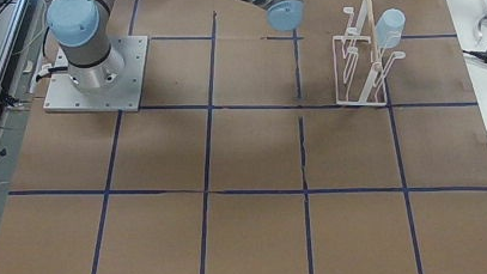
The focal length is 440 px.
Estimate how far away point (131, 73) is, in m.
1.218
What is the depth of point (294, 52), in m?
1.269
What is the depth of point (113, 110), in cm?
117.9
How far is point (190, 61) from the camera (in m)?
1.258
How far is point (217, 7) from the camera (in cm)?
135.7
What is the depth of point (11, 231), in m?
1.018
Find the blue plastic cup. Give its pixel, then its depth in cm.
(389, 26), 112.1 cm
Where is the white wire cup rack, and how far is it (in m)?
(359, 72), 1.219 m
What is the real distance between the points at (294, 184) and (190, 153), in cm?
27.2
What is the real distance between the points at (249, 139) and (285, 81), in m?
0.204
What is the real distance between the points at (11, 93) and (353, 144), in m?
1.773
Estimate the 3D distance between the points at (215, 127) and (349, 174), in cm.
36.0
